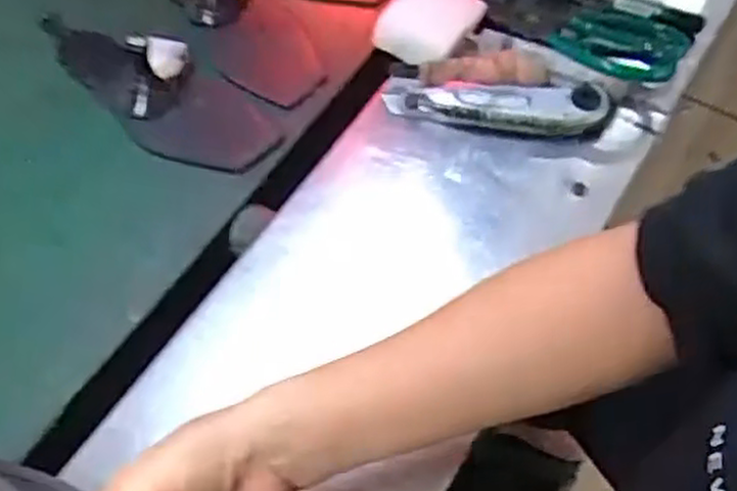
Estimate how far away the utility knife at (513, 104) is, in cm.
58.3
